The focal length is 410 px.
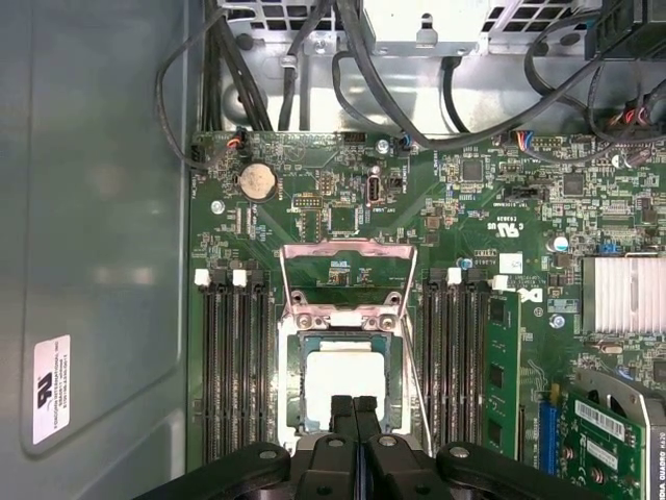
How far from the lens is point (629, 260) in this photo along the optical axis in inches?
8.93

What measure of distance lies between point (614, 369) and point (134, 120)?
28.1 cm

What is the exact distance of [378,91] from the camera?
0.603ft

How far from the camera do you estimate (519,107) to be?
25.0 centimetres

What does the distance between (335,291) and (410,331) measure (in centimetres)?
4.8

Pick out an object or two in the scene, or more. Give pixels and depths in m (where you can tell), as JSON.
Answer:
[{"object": "finned heatsink", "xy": [624, 293], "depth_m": 0.226}, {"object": "expansion card", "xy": [609, 427], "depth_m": 0.180}, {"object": "cpu cover", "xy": [348, 245]}]

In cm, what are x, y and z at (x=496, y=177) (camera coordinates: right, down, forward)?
(9.6, -4.4, 23.6)

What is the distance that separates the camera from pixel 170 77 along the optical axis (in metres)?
0.213

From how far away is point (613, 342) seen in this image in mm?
232

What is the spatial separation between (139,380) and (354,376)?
10.8cm

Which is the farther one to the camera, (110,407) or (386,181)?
(386,181)

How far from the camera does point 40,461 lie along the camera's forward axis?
0.123 meters

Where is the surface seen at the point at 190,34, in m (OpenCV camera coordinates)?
(-0.080, -0.126, 0.234)

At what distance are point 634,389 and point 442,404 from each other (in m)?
0.093

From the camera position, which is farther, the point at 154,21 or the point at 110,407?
the point at 154,21

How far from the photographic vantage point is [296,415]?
233mm

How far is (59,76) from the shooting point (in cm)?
12.4

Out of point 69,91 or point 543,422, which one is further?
point 543,422
